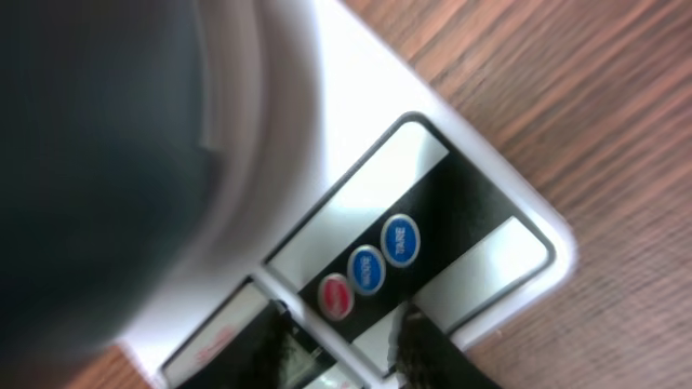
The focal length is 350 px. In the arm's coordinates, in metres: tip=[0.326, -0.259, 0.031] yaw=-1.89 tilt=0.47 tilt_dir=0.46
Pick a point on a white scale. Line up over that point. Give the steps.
White scale: at (390, 215)
Spot straight below the gripper: (360, 298)
Offset right in the image: about 0.009 m
Offset up in the image: about 0.027 m
Image right, in the arm's axes = (cos(yaw), sin(yaw)) = (cos(-1.89), sin(-1.89)) = (-0.314, -0.949)
Image up, in the arm's axes = (-sin(yaw), cos(yaw)) = (0.949, -0.314)
Move = offset right * image right + offset up * image up = 0.009 * (-0.314, -0.949) + 0.027 * (0.949, -0.314) = (0.023, -0.017) m
New position = tip + move = (0.326, -0.259) + (0.023, -0.017) = (0.349, -0.276) m
Length of the move = sqrt(0.023^2 + (-0.017)^2) = 0.029 m
Already lined up (within 0.02 m)? 0.029 >= 0.02, so no
